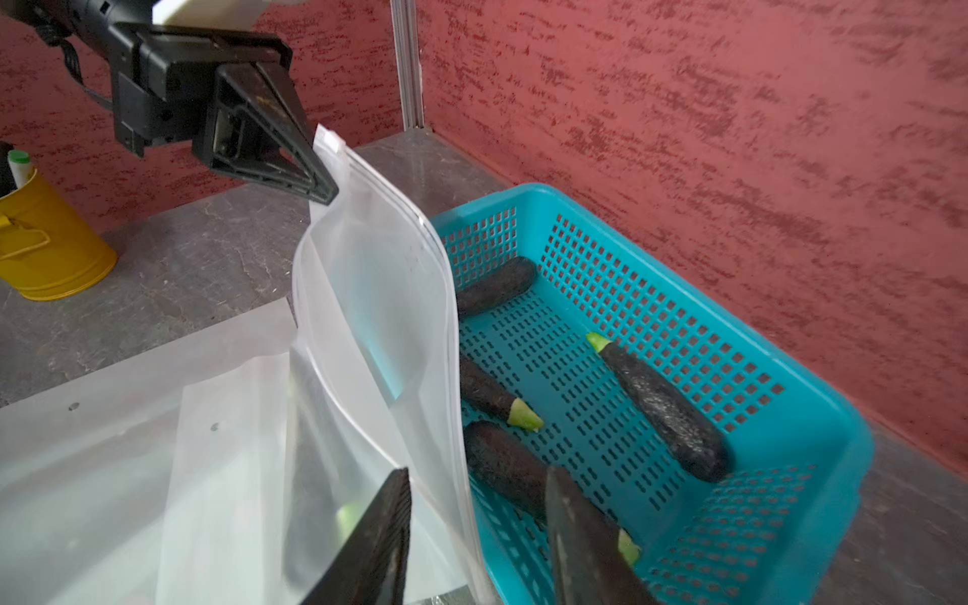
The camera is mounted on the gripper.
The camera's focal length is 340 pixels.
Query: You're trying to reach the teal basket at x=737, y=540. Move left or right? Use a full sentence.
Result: To center on the teal basket at x=737, y=540, the arm must translate right.
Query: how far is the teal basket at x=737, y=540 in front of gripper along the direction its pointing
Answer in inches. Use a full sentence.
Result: Looking down the gripper's axis, the fingertips are behind the teal basket at x=737, y=540 by 3 in.
